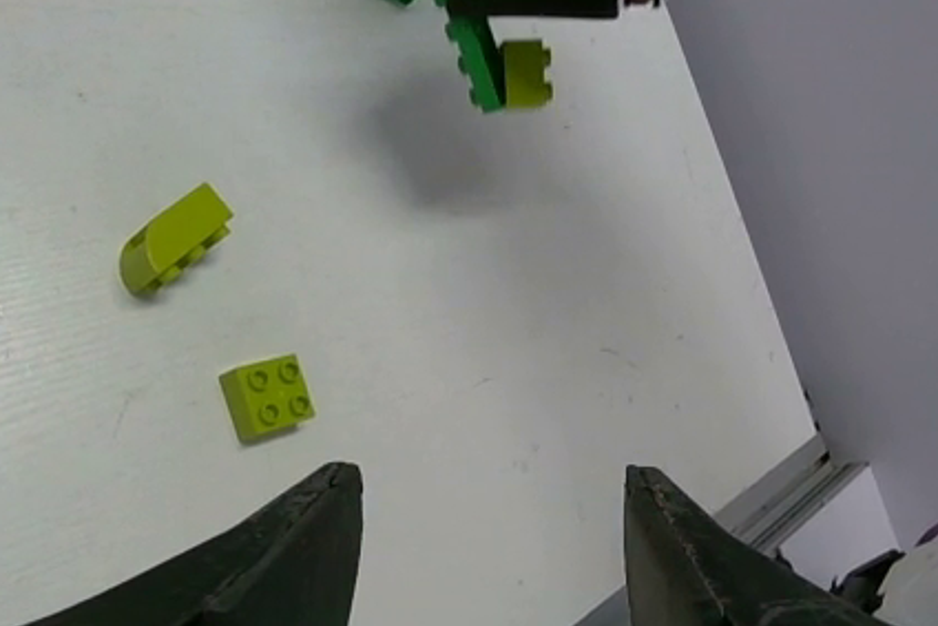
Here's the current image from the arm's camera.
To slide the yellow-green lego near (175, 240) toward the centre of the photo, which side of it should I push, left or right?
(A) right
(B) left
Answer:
B
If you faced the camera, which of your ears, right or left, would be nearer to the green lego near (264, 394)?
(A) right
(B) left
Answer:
A
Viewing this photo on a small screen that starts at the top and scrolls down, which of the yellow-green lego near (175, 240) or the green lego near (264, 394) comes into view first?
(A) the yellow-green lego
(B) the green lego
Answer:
A
